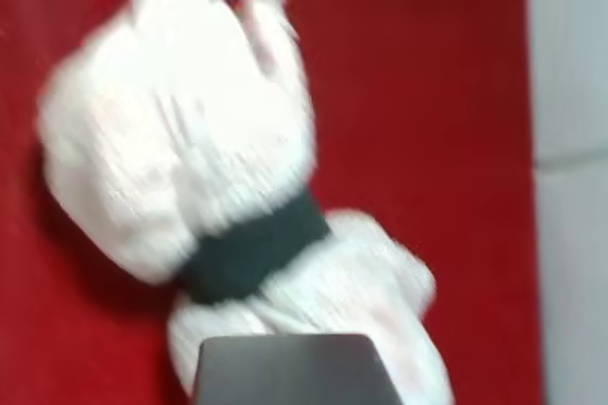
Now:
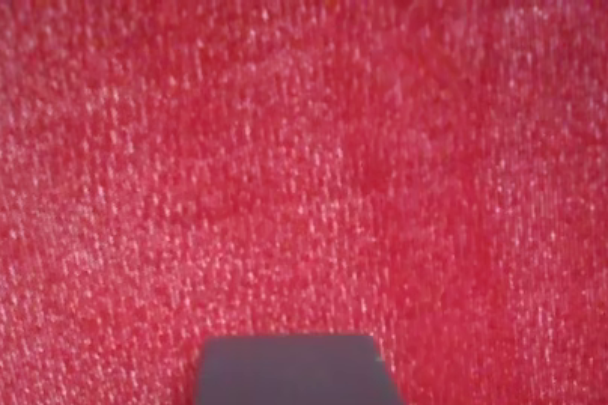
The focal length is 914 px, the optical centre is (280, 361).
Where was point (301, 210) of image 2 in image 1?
out of view
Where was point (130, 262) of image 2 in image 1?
out of view
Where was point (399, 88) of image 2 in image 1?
out of view
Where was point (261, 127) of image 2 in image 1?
out of view
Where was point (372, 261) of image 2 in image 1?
out of view
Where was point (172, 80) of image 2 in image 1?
out of view
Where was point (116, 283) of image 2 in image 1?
out of view
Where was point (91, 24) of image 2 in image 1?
out of view
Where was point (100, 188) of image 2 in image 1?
out of view
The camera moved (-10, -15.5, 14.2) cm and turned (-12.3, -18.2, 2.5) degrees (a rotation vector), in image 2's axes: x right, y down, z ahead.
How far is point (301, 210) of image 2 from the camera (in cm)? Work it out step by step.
In image 1: out of view, so can't triangulate
Depth by eye ≈ 18.5 cm
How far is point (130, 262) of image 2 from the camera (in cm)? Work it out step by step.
In image 1: out of view, so can't triangulate
Depth by eye ≈ 18.5 cm
